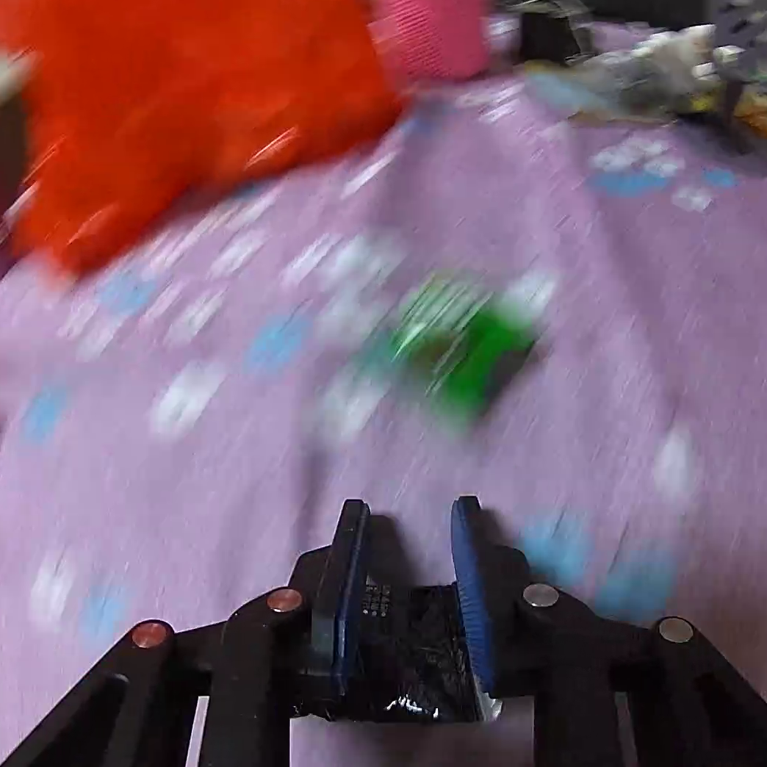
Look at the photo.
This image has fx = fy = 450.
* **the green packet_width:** 4.6cm
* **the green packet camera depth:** 15.0cm
